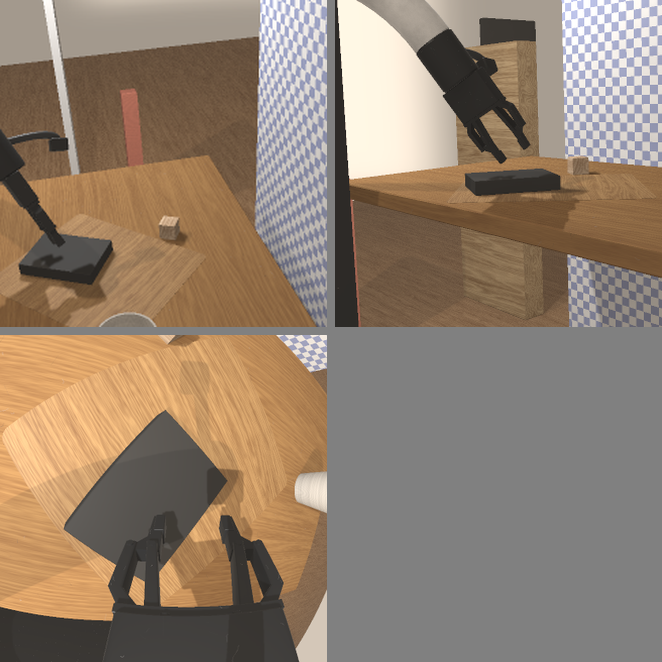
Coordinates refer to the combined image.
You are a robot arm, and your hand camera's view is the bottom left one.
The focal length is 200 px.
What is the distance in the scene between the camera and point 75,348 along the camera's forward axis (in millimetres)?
152

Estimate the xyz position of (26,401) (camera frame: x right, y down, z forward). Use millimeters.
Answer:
(-133, -93, 145)

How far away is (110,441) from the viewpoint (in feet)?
0.604

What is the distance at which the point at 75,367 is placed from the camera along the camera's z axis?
15.7cm

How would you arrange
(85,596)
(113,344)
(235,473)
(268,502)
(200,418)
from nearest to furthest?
(113,344), (85,596), (200,418), (235,473), (268,502)

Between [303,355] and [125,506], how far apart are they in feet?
2.162

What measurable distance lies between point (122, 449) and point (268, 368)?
11.25 inches

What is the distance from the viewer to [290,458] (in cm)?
30.0

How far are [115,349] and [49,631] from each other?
732 mm

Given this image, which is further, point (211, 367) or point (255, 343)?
point (255, 343)

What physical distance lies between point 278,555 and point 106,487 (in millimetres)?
334

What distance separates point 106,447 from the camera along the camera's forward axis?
0.184m

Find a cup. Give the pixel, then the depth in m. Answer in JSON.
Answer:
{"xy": [324, 491], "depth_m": 0.251}

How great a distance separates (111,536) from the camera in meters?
0.174

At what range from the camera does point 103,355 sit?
165 mm

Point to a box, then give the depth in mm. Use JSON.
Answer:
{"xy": [148, 492], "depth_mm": 182}

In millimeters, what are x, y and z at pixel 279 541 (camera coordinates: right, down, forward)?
(215, 81, 319)

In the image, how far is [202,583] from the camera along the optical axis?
0.257m

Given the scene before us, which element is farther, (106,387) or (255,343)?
(255,343)
